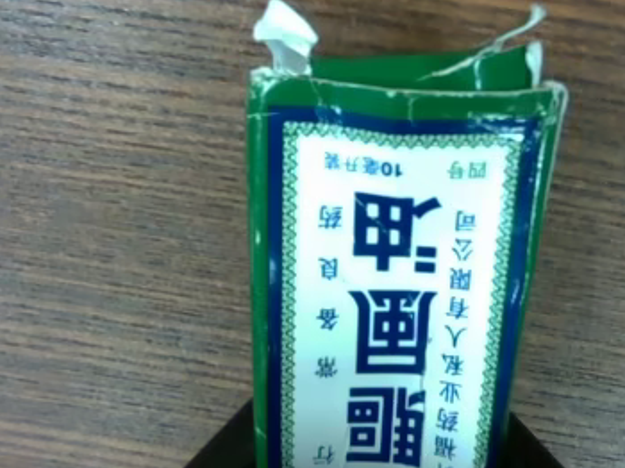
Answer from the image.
Please report the left/right offset of the teal packet at (404, 142) from the gripper. In mm, please. Tell me briefly.
Answer:
3 millimeters to the right, roughly.
Based on the wrist camera, what up or down move of the end effector aligns it with the teal packet at (404, 142), in mm? Tell me briefly.
Answer:
53 millimeters up relative to the gripper axis.
please estimate depth for the teal packet at (404, 142)
In mm, please. Tell me briefly.
Answer:
The teal packet at (404, 142) sits about 58 millimeters away.
